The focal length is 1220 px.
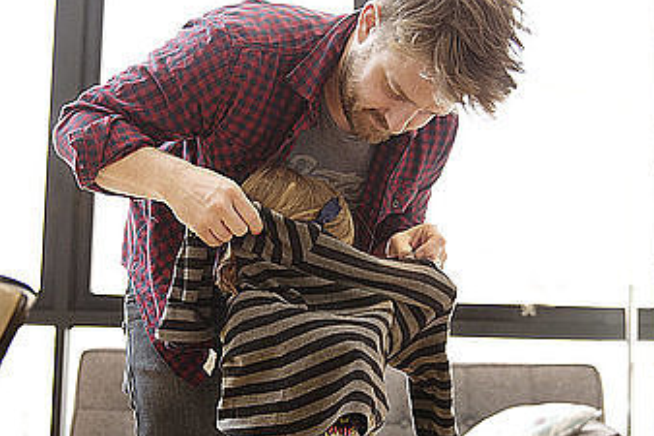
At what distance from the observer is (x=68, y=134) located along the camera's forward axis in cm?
146

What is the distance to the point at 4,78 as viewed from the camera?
4974mm

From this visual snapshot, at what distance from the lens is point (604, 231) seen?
4.76 meters

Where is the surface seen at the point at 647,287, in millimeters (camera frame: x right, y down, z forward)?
(1228, 267, 4661)

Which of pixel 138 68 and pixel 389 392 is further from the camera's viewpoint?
pixel 389 392

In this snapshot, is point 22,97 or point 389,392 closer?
point 389,392

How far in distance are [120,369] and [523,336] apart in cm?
155

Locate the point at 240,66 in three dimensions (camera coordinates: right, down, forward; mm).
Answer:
(-109, -190, 1550)

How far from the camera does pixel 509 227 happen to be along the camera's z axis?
4782mm

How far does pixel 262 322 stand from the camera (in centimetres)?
142

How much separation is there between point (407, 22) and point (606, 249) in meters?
3.48

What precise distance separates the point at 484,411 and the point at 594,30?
1677mm

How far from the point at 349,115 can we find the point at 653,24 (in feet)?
11.7

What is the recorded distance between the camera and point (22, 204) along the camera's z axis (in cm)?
491

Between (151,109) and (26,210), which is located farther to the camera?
(26,210)

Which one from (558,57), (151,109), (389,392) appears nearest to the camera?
(151,109)

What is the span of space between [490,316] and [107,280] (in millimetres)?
1516

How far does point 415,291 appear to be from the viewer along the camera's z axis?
1.53 metres

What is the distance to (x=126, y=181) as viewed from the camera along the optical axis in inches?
56.4

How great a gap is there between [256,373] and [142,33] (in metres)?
3.76

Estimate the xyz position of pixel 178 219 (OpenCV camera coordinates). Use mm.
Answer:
(-177, 2, 1457)

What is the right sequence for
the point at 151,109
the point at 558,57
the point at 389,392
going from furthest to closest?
the point at 558,57, the point at 389,392, the point at 151,109

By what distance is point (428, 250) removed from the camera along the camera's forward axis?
1609 millimetres
